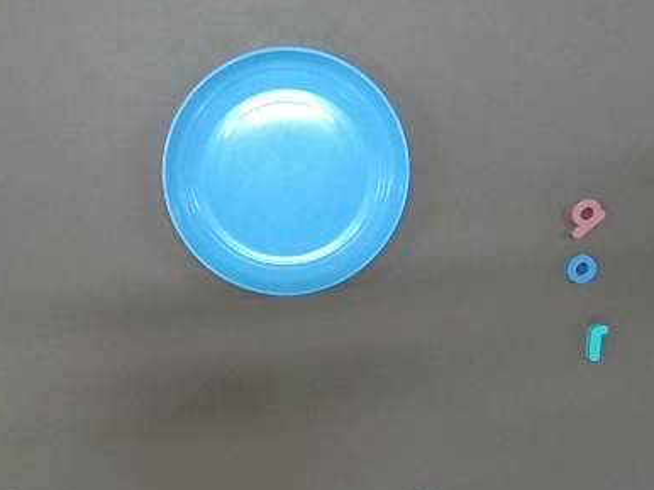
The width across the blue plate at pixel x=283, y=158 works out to 19.8 cm.
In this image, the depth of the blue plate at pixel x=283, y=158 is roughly 54.3 cm.
